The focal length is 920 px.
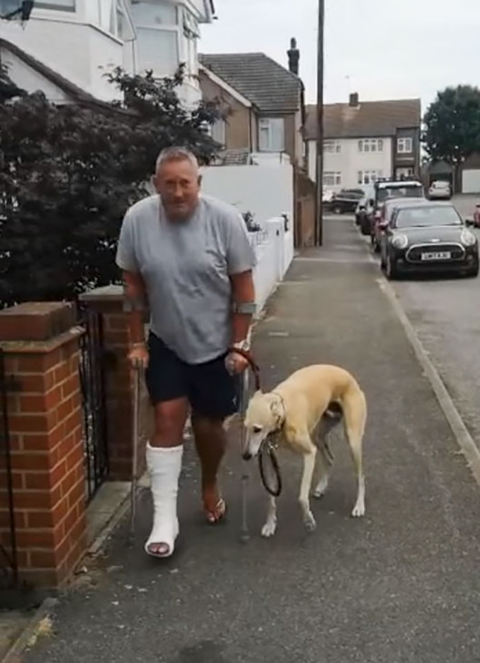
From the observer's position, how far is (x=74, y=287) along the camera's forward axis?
28.6ft

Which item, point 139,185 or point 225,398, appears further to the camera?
point 139,185

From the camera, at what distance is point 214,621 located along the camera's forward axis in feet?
12.0

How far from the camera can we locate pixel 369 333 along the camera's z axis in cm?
1129

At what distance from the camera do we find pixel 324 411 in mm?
4949

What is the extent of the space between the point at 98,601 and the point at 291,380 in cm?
153

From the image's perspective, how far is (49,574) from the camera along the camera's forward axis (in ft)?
12.8

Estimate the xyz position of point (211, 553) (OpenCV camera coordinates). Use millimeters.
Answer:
(-135, 1050, 4359)

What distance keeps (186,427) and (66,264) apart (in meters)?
2.63

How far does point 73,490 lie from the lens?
4.12 metres

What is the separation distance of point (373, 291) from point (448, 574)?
41.0ft

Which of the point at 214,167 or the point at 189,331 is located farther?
the point at 214,167

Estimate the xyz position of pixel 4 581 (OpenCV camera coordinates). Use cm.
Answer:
(-100, 106, 389)

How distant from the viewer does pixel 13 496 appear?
386 centimetres

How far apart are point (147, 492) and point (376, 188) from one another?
1236 inches

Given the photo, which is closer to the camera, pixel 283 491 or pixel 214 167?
pixel 283 491

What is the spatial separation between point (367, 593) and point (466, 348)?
7.04 m

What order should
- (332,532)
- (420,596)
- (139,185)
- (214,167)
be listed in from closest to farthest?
(420,596)
(332,532)
(139,185)
(214,167)

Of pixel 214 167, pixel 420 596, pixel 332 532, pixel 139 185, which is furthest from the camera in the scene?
pixel 214 167

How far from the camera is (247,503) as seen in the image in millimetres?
4996

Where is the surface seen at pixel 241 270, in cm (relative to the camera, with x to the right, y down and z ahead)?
(1, -28, 426)

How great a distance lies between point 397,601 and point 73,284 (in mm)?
5579

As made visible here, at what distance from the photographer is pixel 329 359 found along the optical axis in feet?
31.4
